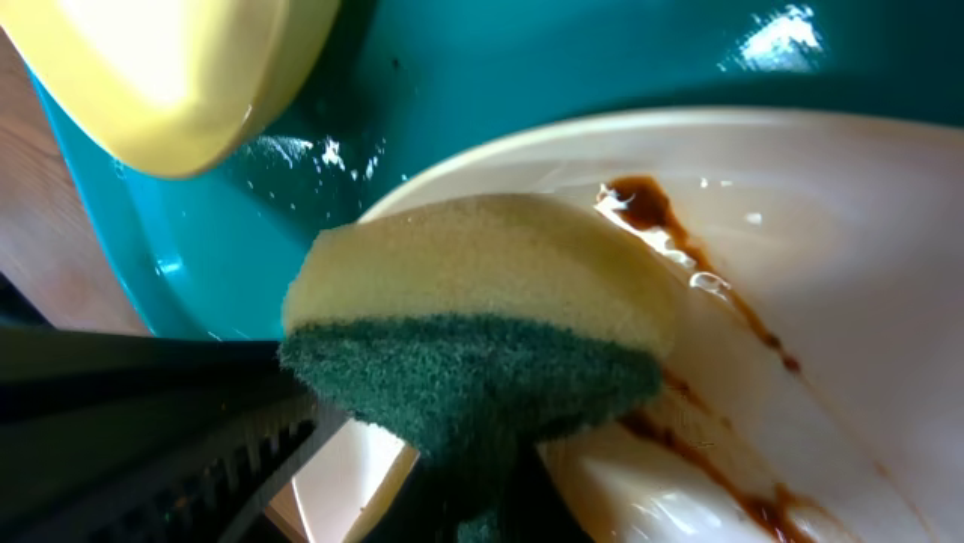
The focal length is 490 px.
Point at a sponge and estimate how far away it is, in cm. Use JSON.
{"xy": [479, 308], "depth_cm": 6.5}
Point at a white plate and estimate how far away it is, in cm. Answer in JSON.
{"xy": [818, 196], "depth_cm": 6.3}
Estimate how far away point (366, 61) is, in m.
0.105
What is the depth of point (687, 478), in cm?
9.2
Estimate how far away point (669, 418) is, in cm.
8.9
